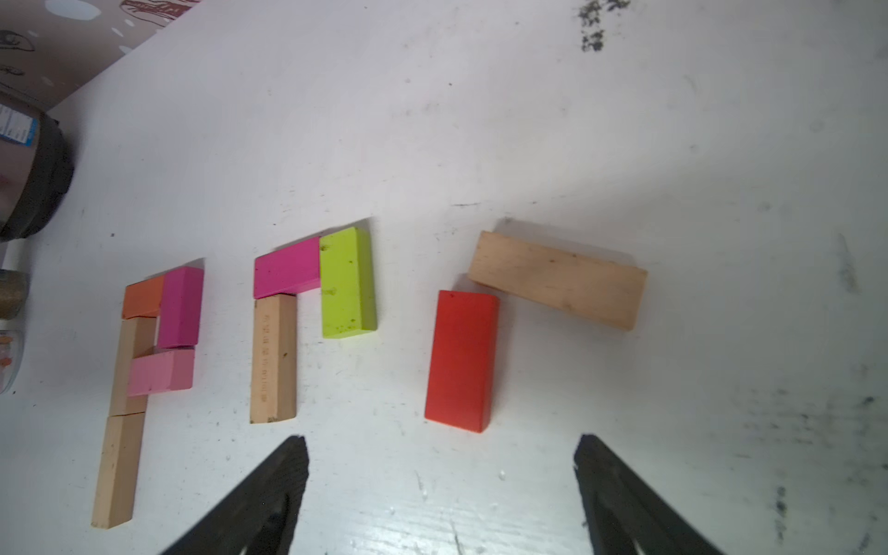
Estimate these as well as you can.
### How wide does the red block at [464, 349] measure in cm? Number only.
3.1

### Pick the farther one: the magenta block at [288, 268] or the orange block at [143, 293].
orange block

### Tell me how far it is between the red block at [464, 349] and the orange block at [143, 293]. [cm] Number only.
29.9

